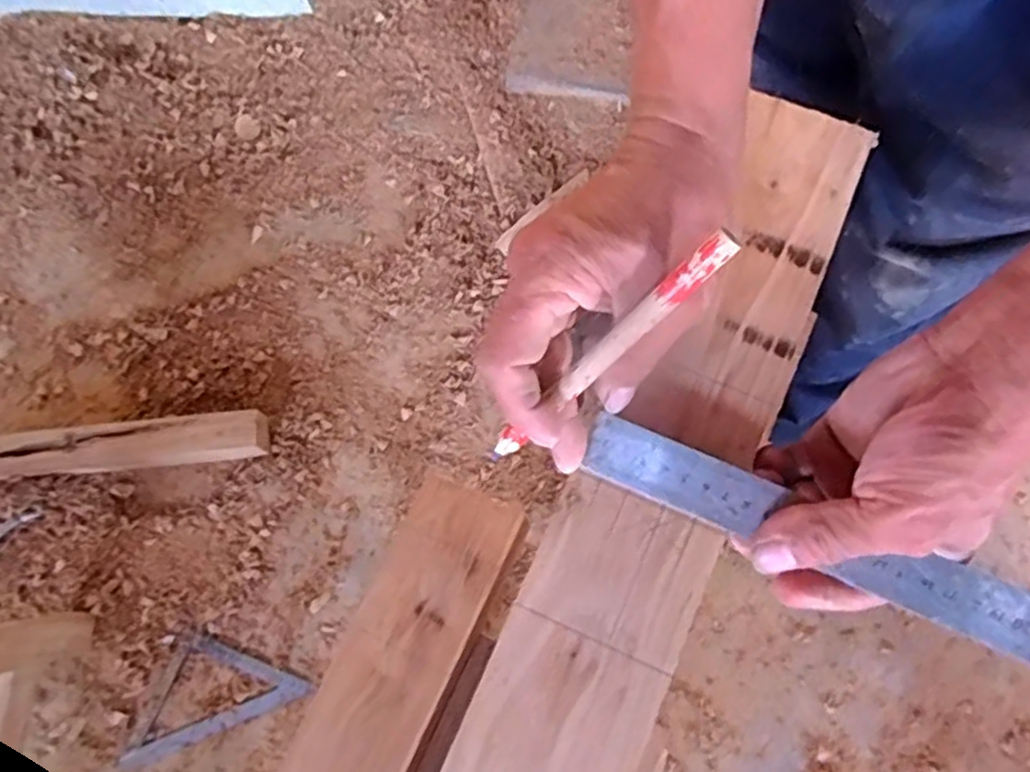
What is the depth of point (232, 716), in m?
1.018
